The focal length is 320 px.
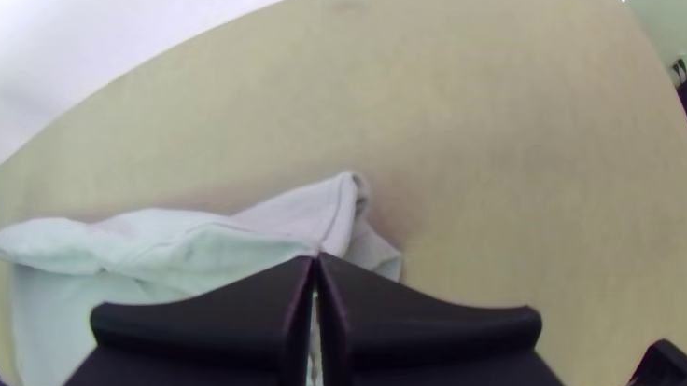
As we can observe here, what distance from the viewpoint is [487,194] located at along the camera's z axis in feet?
0.65

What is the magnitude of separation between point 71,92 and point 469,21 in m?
0.70

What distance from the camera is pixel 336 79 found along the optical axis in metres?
0.24

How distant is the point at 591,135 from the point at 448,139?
11.9cm

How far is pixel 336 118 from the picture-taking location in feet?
0.77

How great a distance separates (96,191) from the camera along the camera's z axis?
28.3 cm

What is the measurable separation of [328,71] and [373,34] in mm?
52

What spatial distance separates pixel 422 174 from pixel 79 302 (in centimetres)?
36.7

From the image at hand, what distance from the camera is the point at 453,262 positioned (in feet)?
0.64

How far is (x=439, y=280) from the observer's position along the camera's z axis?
194 mm

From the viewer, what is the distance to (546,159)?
0.19m

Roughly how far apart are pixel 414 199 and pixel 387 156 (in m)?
0.04

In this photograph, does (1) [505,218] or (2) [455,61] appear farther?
(2) [455,61]

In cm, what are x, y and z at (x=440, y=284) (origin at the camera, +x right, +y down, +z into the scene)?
(6.2, 5.9, 19.3)

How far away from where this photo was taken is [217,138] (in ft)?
0.84

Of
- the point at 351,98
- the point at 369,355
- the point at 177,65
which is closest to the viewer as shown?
the point at 369,355

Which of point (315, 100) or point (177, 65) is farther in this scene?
point (177, 65)

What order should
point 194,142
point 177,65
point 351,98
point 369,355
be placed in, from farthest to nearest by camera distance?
point 177,65, point 194,142, point 351,98, point 369,355

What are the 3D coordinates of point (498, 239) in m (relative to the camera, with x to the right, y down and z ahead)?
(0.102, 0.031, 0.191)

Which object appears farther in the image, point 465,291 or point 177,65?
point 177,65

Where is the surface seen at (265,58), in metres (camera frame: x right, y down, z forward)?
(-0.069, -0.121, 0.264)

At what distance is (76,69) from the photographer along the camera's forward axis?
40.4cm

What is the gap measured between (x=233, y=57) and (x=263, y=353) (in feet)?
0.97
